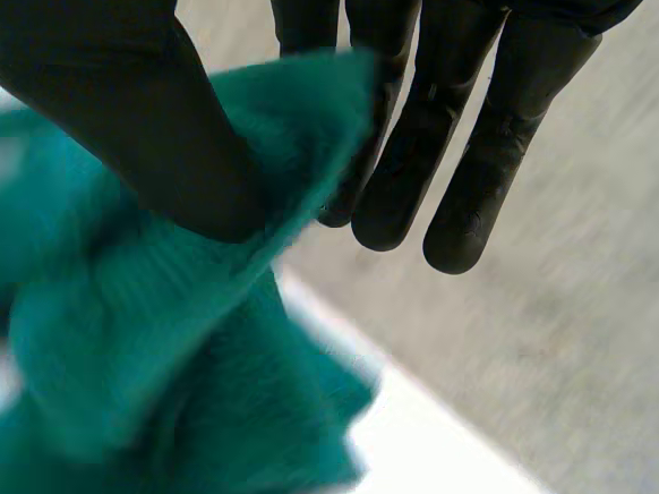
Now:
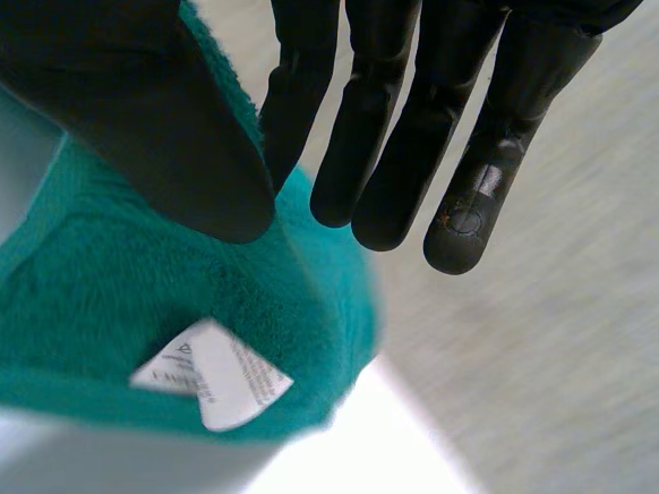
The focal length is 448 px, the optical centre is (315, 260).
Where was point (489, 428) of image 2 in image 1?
[646, 405]
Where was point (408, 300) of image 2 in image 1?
[499, 265]
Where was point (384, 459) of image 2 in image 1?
[518, 478]
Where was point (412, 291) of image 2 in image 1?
[502, 252]
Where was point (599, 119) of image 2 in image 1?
out of view
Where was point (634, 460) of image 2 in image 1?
out of view
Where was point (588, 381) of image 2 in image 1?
out of view
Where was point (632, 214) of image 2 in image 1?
out of view
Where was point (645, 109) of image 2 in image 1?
out of view
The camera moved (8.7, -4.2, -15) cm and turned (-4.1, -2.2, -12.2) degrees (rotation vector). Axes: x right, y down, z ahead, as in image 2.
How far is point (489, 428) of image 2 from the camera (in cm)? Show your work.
Same point in image 1: (646, 405)
Lens distortion: small
Without the rotation = (646, 405) rotated by (4.1, 2.2, 12.2) degrees = (629, 442)
Parallax in x = 629 − 489 = 140 px
Pixels from centre = 629 − 315 = 314 px
Depth = (focal length × move right − pixels from centre × move ahead) / parallax = (448 × 8.7 − 314 × (-15)) / 140 = (3897.6 − (-4710)) / 140 = 8607.6 / 140 = 61.5 cm
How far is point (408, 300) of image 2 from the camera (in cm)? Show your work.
Same point in image 1: (499, 265)
Lens distortion: small
Without the rotation = (499, 265) rotated by (4.1, 2.2, 12.2) degrees = (517, 274)
Parallax in x = 517 − 408 = 109 px
Pixels from centre = 517 − 315 = 202 px
Depth = (focal length × move right − pixels from centre × move ahead) / parallax = (448 × 8.7 − 202 × (-15)) / 109 = (3897.6 − (-3030)) / 109 = 6927.6 / 109 = 63.6 cm
